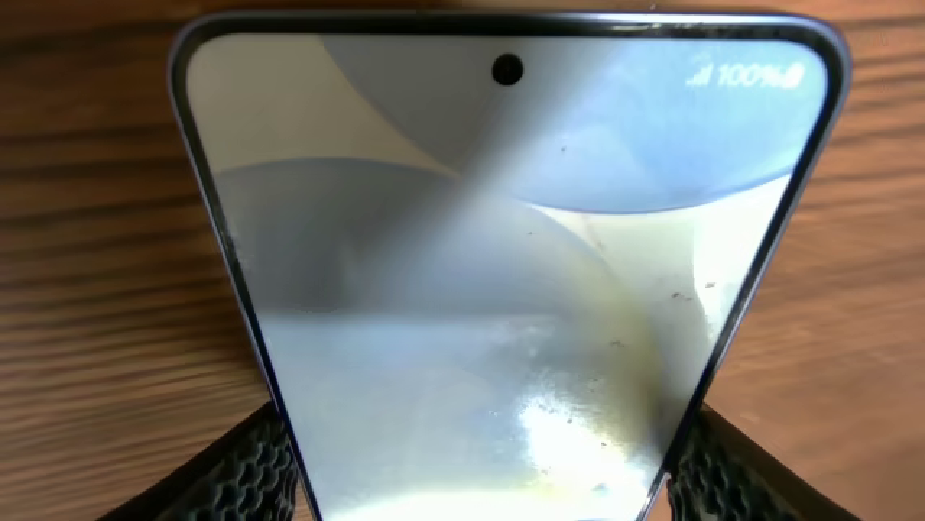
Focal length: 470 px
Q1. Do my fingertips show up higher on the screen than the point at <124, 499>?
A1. yes

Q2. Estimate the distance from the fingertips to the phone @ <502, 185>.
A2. 55 millimeters

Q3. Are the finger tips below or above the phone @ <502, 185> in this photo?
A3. below

